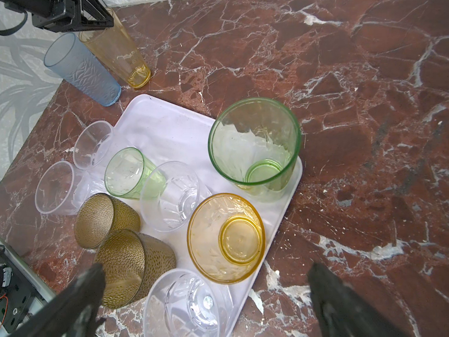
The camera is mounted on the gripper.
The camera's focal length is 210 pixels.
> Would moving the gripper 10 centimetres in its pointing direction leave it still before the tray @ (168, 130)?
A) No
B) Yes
B
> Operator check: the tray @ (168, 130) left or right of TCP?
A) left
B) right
A
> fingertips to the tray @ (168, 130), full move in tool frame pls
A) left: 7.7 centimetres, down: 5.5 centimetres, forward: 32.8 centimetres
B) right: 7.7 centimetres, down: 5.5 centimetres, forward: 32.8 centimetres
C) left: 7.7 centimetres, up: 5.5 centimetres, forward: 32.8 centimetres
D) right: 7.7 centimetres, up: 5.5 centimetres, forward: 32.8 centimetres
A
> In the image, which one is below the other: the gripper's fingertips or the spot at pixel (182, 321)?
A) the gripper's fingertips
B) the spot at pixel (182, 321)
B
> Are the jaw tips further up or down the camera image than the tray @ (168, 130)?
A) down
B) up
A
